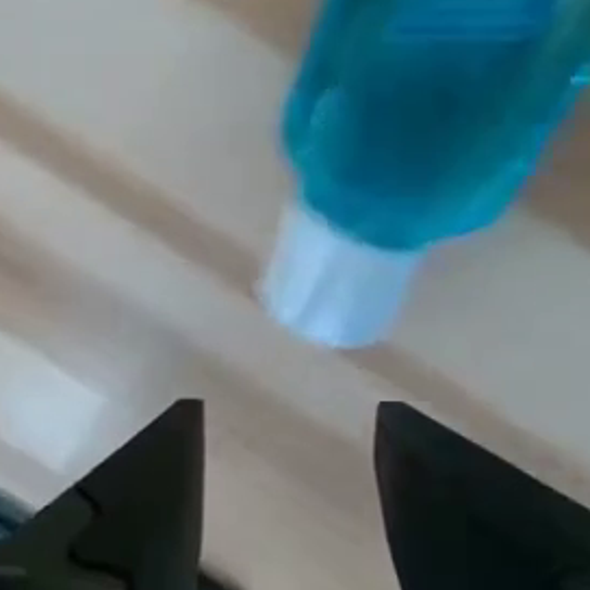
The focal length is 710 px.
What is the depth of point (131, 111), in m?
0.124
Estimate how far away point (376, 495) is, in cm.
15.5
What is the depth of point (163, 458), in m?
0.082
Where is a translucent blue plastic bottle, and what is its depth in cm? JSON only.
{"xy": [476, 9], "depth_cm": 8.3}
